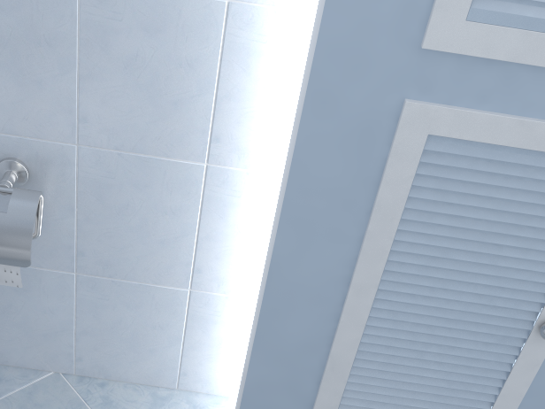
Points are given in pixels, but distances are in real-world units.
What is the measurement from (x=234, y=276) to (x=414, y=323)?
41 centimetres

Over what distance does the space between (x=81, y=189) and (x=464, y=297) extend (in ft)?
2.53

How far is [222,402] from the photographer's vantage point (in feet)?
6.24

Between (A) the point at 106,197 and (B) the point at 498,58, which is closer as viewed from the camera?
(B) the point at 498,58

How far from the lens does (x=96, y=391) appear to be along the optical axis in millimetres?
1864

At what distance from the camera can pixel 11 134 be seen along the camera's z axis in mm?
1495

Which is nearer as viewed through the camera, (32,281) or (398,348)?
(398,348)

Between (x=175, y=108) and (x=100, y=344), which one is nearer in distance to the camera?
(x=175, y=108)

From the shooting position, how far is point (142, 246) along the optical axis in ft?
5.41

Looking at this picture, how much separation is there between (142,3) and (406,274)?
66 centimetres

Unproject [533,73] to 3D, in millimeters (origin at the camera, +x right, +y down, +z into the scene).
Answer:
(384, -193, 1179)

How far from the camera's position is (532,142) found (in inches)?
48.7

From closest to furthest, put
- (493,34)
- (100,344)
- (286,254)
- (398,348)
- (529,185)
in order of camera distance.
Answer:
(493,34) < (529,185) < (286,254) < (398,348) < (100,344)

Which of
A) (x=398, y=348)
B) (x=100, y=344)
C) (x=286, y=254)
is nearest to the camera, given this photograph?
(x=286, y=254)

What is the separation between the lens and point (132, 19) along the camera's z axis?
135 centimetres

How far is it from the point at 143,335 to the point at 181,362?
119 mm

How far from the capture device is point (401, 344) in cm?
151

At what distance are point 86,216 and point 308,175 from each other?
55 centimetres

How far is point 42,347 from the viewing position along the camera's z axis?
1838 millimetres

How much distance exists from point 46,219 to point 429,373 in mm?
838

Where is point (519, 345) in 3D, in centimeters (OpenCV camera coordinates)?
(47, 27, 150)

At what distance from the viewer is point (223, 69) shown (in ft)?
4.61

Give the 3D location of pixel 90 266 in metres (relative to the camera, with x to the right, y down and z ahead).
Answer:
(-0.39, 0.13, 1.68)
